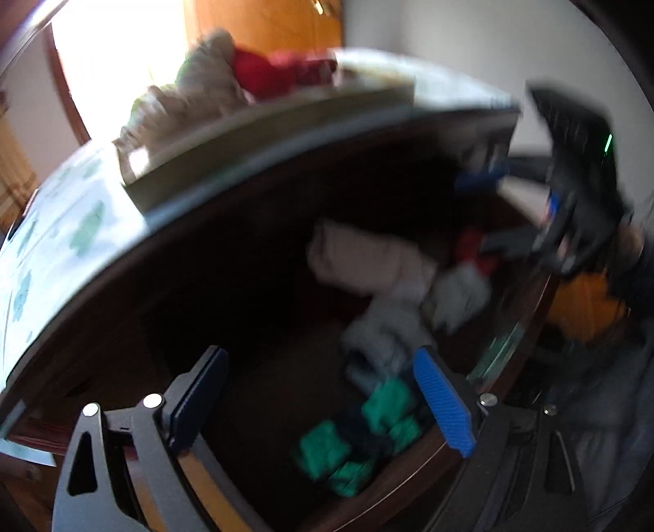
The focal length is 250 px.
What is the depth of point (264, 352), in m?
0.22
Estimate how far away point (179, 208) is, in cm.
11.5
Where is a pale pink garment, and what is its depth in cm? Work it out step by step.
Pixel: (364, 263)
Endpoints: (363, 295), (378, 234)
Apparent size = √((378 - 363)² + (295 - 234)²) = 63 px
Actual size ≈ 6.2 cm
Distance = focal length × actual size / apparent size = 250 × 6.2 / 63 = 24.6 cm
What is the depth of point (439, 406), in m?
0.08
